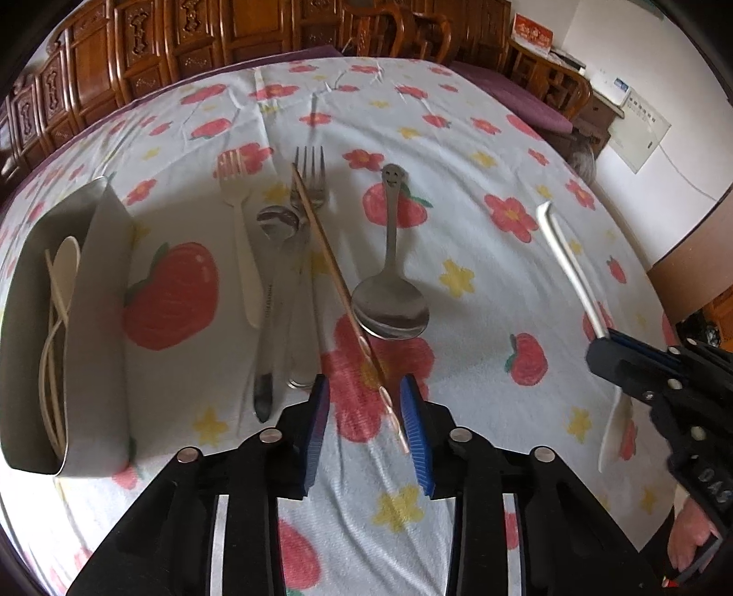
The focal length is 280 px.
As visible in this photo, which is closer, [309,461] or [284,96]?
[309,461]

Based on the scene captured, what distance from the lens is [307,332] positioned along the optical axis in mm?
150

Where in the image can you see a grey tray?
(99,320)

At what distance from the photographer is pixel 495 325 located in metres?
0.165

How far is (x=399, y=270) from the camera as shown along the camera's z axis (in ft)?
0.569

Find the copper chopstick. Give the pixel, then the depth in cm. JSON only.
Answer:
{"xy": [330, 256], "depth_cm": 17.0}

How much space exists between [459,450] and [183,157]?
0.320 meters

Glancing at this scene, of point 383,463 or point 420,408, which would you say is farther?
point 383,463

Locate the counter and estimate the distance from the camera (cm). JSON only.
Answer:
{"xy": [458, 114], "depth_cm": 29.7}

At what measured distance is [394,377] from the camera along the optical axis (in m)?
0.145

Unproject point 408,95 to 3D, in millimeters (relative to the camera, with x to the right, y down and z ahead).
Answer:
(59, -303, 306)

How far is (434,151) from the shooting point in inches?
9.44

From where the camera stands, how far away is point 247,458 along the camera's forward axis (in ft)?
0.217

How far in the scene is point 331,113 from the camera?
257 mm

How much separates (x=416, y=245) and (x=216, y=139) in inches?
9.31

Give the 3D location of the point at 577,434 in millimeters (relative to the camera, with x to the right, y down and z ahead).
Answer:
(144, 83, 138)

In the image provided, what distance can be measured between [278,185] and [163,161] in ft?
0.514

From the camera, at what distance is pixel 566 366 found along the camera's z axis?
15.8 centimetres

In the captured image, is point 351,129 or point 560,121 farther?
point 560,121

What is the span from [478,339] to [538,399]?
0.189 ft
